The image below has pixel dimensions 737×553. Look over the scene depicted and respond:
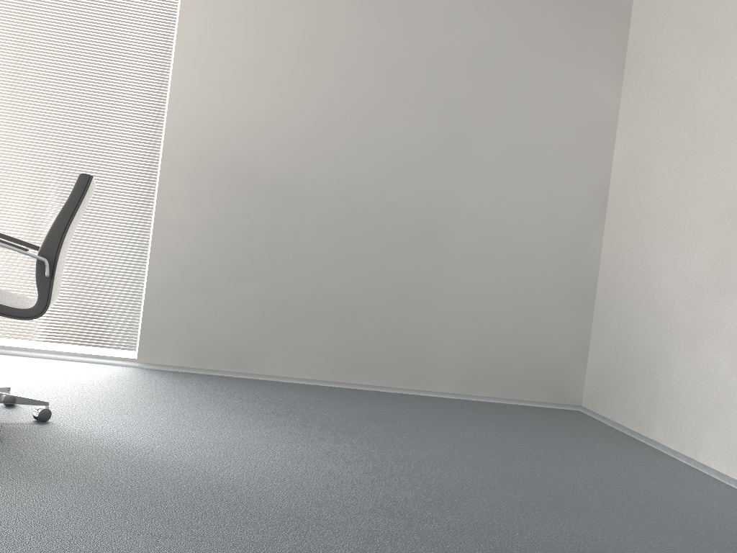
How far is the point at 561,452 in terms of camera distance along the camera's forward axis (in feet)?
10.7

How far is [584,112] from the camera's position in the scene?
14.9 ft

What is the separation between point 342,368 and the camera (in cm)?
434

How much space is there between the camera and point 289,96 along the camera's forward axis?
4.25 meters

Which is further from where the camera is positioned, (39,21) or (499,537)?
(39,21)

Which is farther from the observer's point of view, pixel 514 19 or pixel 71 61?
pixel 514 19

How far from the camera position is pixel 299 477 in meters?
2.39

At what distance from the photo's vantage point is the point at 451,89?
440cm

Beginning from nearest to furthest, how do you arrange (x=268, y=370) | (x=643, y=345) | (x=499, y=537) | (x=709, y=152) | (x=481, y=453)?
(x=499, y=537)
(x=481, y=453)
(x=709, y=152)
(x=643, y=345)
(x=268, y=370)

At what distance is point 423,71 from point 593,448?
264 centimetres

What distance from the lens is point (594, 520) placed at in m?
2.32

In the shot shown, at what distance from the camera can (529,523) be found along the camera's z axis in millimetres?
2218

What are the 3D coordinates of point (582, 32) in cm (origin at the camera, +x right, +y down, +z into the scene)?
(152, -173, 452)

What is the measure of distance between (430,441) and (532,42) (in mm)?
2911

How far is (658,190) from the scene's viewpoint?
3979mm

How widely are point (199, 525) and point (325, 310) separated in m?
2.51

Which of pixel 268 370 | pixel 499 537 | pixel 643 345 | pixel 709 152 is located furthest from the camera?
pixel 268 370

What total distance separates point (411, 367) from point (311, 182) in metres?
1.44

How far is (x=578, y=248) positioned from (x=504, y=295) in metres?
0.64

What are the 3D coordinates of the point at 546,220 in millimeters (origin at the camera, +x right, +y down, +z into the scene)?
(1262, -395, 4522)

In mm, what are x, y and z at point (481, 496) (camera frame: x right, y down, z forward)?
(433, 840, 2438)

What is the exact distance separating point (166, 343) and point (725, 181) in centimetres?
344

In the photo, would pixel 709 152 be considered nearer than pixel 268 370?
Yes
